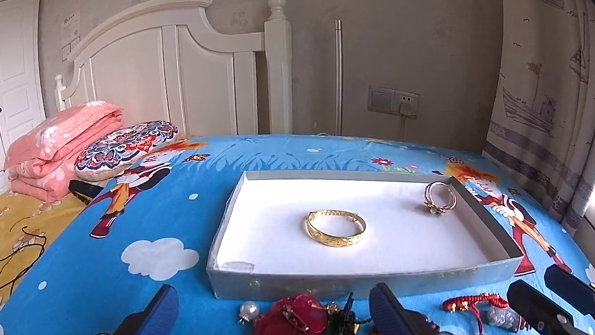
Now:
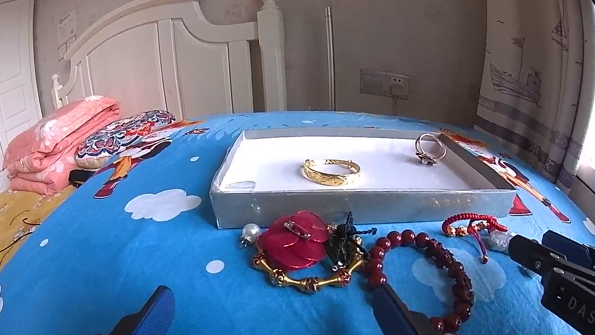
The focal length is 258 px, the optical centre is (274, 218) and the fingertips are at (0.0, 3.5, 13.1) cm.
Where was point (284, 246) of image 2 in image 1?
out of view
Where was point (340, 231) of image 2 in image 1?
[338, 318]
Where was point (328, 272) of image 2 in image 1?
out of view
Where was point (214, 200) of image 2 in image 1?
[211, 276]
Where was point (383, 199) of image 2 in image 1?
[386, 279]
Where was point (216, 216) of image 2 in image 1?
[214, 288]
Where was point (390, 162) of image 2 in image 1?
[397, 212]
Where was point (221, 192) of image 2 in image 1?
[219, 271]
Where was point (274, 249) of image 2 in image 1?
out of view
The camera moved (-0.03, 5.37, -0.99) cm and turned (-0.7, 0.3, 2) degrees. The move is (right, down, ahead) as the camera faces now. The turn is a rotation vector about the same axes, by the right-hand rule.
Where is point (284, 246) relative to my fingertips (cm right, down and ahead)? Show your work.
Same point in image 1: out of view, so can't triangulate
Depth by eye ≈ 15.0 cm
Right of the camera = (x - centre x) × depth / focal length = (284 - 274) × 15.0 / 258 = 0.6 cm
Down from the camera = (y - centre y) × depth / focal length = (246 - 218) × 15.0 / 258 = 1.6 cm
Offset = (right, down, depth) - fingertips = (0.6, 1.6, 15.0) - (0.0, 3.5, 13.1) = (0.6, -1.9, 1.9) cm
If I closed now, would that point be between the fingertips? no
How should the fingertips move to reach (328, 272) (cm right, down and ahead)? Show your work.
Same point in image 1: out of view, so can't triangulate
Depth by eye ≈ 15.7 cm
Right of the camera ≈ 3.4 cm
Down from the camera ≈ 3.4 cm
Offset = (right, down, depth) - fingertips = (3.4, 3.4, 15.7) - (0.0, 3.5, 13.1) = (3.4, -0.1, 2.6) cm
If I closed now, would that point be between the fingertips? no
